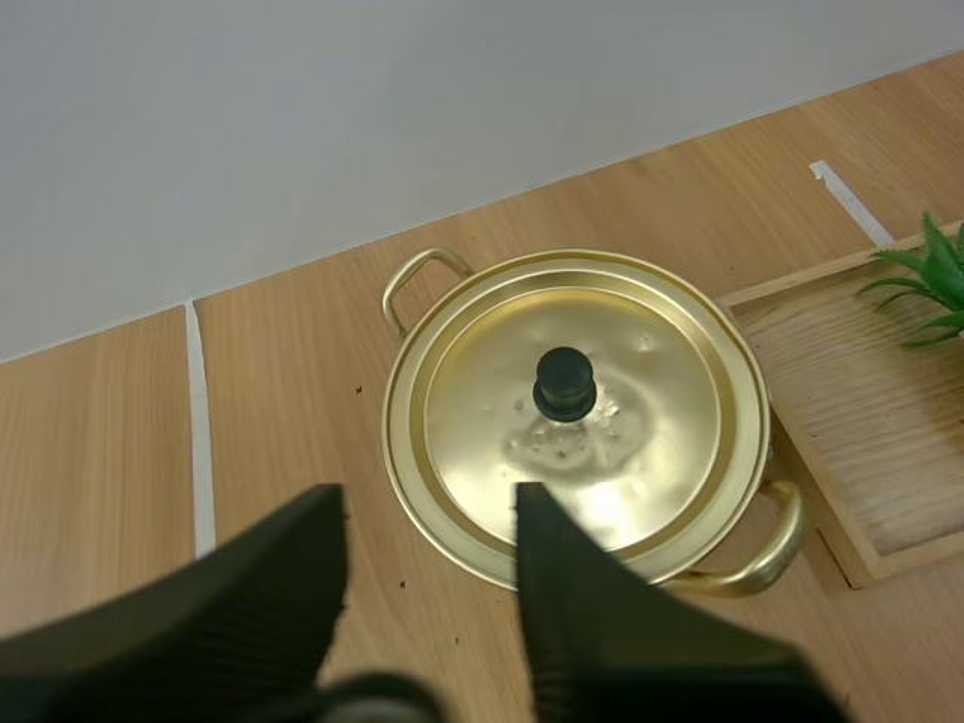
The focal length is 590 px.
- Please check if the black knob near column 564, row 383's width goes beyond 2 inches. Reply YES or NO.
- NO.
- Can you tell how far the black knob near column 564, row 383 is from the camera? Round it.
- 24 centimeters.
